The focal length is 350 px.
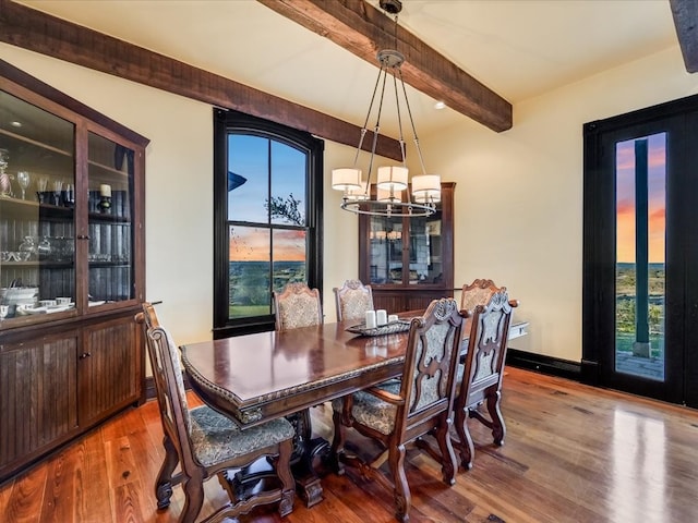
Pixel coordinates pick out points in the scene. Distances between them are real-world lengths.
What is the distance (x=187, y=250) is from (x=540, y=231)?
386 centimetres

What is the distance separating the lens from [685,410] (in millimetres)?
3031

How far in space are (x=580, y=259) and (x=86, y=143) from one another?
462 cm

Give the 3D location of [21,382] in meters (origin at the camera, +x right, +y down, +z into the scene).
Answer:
(-2.02, 0.75, 2.16)

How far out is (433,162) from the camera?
17.0ft

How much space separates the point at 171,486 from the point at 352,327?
1465 mm

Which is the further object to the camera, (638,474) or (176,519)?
(638,474)

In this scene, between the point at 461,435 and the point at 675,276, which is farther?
the point at 675,276

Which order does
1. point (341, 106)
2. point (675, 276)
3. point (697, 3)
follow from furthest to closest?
point (341, 106) > point (675, 276) > point (697, 3)

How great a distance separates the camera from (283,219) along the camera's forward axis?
14.0ft

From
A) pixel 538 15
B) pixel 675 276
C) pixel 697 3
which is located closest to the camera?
pixel 697 3

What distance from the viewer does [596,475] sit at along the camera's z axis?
6.95 feet

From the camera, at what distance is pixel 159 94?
10.7ft

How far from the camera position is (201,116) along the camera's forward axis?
3.54 meters

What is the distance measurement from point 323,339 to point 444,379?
0.88m

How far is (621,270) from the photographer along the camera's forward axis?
11.5ft

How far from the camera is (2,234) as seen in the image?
2.17 metres

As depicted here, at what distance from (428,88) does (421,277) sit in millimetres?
2448

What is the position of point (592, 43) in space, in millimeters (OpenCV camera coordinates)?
(2103, -1887, 3020)

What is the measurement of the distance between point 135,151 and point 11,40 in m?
1.01

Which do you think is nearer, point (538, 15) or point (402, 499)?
point (402, 499)

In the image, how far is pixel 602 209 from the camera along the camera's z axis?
3.58 m

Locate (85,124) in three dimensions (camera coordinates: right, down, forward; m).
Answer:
(-1.91, -0.99, 2.54)
